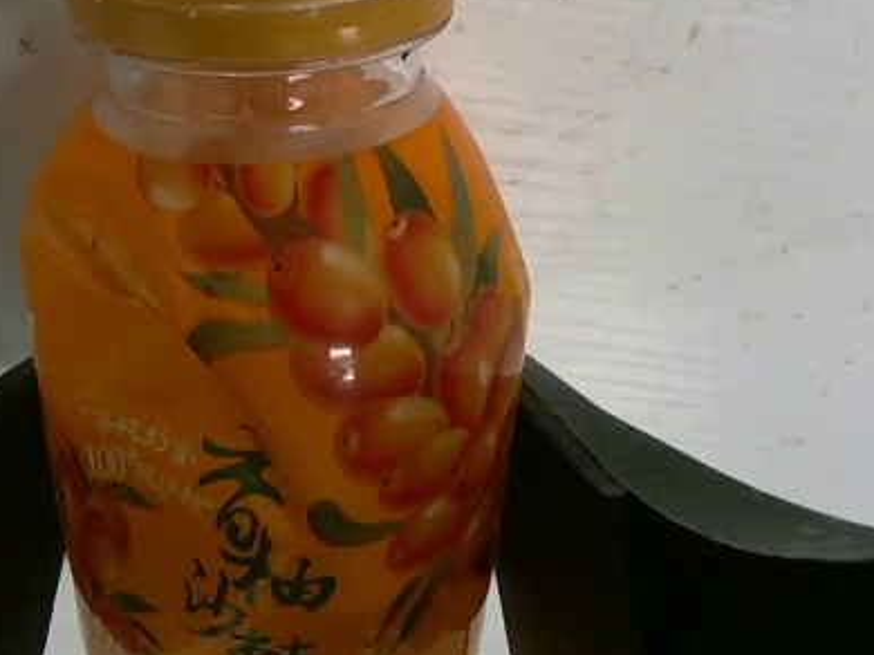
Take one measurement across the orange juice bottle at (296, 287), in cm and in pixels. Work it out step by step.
Real size ≈ 5.5 cm
Opposite edges: (35, 323), (517, 258)
Size in pixels = √((517 - 35)² + (323 - 258)²) = 486 px
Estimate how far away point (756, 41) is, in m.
0.13
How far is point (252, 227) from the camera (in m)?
0.09
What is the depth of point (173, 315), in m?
0.09
